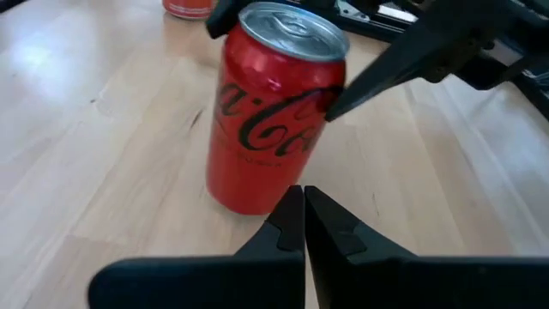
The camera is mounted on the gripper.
Relative to my fingers, the red cola can at 274,116 is on my left.
On the wrist cam picture, the red cola can at 274,116 is away from where the fingers aim, vertically, by 27 millimeters up.
